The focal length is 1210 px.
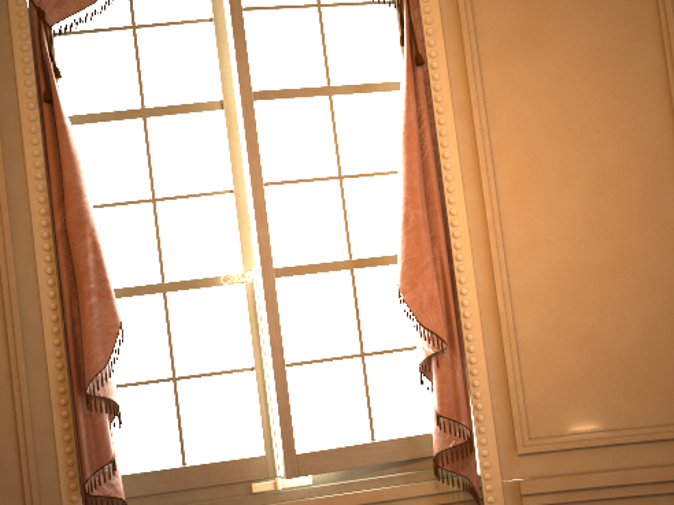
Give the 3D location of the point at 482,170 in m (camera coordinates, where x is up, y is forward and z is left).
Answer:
(0.28, 4.07, -0.49)

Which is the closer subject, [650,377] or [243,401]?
[650,377]

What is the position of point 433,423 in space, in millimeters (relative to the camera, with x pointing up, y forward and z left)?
(-583, 4134, -330)

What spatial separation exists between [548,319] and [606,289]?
0.21 meters

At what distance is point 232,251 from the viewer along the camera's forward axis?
4.30 meters

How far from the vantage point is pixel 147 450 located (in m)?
4.24

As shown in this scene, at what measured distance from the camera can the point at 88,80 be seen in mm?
4304

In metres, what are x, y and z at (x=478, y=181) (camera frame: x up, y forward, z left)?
(0.24, 4.09, -0.48)

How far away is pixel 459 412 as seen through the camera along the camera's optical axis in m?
4.01

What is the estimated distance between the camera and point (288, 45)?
4.29m

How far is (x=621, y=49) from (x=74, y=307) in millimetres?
1976

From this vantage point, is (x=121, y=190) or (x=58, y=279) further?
(x=121, y=190)

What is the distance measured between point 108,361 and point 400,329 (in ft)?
3.43

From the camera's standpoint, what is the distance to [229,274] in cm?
430

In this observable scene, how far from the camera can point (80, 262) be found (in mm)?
3871

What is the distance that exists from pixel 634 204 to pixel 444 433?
3.26 ft

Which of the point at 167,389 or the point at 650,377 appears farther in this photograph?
the point at 167,389

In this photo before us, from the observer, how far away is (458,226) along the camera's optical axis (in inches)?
161

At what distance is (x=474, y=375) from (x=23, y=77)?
1785mm

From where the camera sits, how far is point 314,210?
4.26 meters

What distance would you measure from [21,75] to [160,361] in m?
1.08
